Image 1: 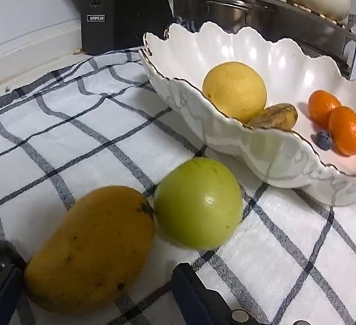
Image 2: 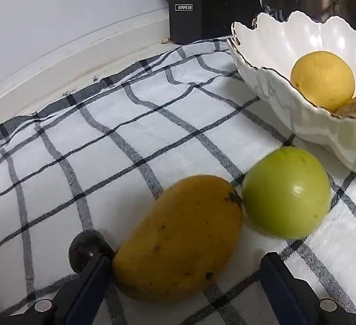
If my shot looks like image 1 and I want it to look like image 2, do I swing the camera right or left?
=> left
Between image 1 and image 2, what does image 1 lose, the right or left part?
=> left
